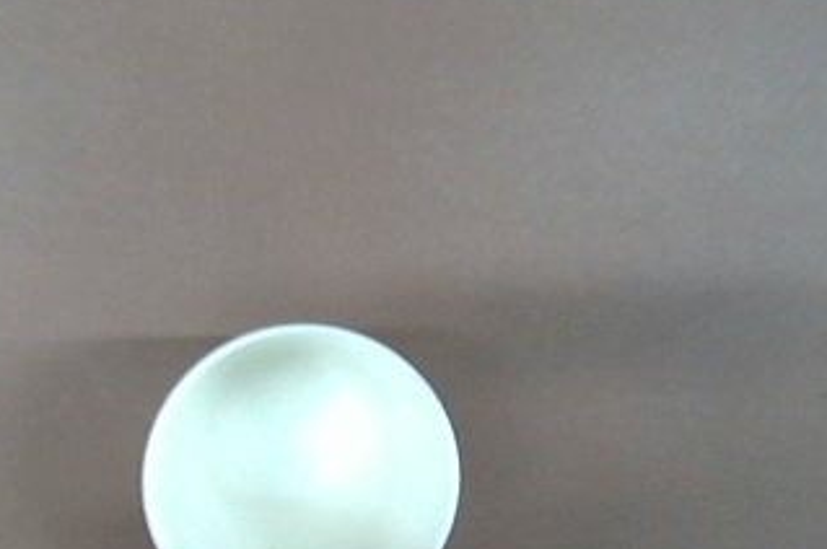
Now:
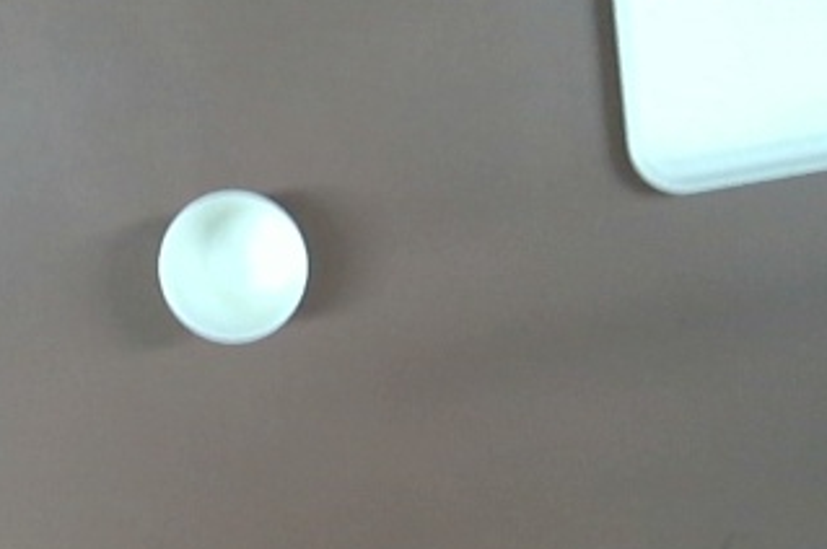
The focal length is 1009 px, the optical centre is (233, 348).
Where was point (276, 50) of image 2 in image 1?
[406, 75]
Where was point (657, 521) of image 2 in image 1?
out of view
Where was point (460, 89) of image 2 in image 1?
[709, 203]
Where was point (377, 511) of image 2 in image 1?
out of view
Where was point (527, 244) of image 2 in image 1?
[773, 489]
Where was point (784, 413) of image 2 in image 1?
out of view
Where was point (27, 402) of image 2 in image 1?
out of view
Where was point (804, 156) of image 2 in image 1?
out of view
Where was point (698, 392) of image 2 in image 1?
out of view
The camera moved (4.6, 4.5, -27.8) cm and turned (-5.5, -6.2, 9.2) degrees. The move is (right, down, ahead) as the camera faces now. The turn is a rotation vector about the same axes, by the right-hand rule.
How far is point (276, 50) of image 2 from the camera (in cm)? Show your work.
Match in image 1: (406, 75)
Lens distortion: small
Without the rotation = (406, 75) rotated by (5.5, 6.2, -9.2) degrees = (471, -74)
Disparity in x = 471 − 276 = 195 px
Pixels from centre = 471 − 233 = 238 px
Depth = (focal length × move right − pixels from centre × move ahead) / disparity = (1009 × 4.6 − 238 × (-27.8)) / 195 = (4641.4 − (-6616.4)) / 195 = 11257.8 / 195 = 57.7 cm
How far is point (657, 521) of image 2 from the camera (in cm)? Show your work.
Match in image 1: out of view, so can't triangulate
Depth ≈ 62.9 cm
